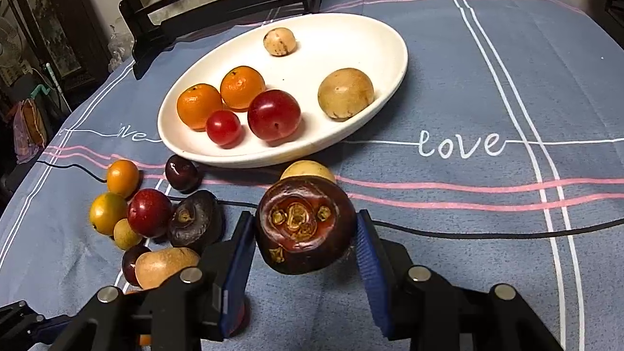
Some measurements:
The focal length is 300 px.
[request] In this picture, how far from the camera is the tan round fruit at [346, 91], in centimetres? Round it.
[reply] 22 centimetres
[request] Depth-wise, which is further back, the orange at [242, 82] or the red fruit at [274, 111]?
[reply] the orange
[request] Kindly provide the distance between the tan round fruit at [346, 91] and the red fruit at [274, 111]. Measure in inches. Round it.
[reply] 2 inches
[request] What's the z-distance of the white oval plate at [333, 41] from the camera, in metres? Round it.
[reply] 0.33 metres
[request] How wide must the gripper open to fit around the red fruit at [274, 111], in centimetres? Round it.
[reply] 4 centimetres
